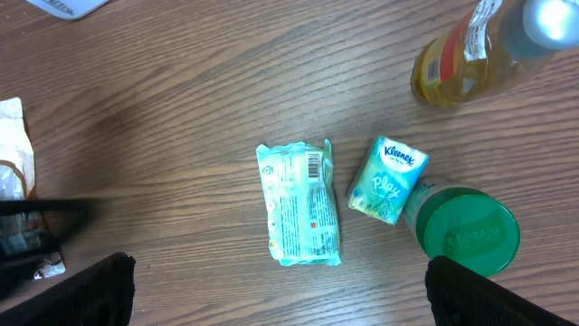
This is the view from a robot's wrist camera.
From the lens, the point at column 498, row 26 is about 145 millimetres away.
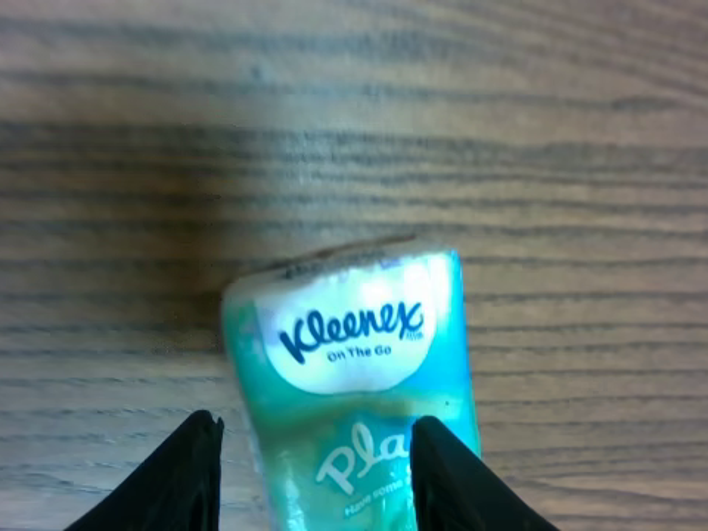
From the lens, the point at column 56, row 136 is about 100 millimetres away.
